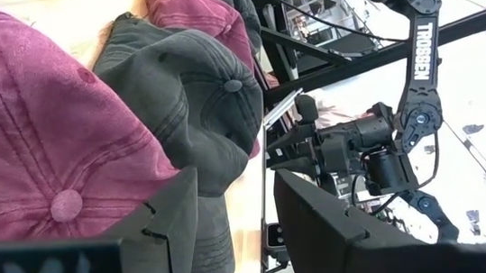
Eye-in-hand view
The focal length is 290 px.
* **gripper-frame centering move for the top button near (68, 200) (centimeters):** 8.0 to the left / 2.5 down
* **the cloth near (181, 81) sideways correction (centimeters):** 3.6 to the left
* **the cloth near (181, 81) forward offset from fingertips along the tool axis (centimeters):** 13.1
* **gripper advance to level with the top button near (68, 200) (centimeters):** 2.3
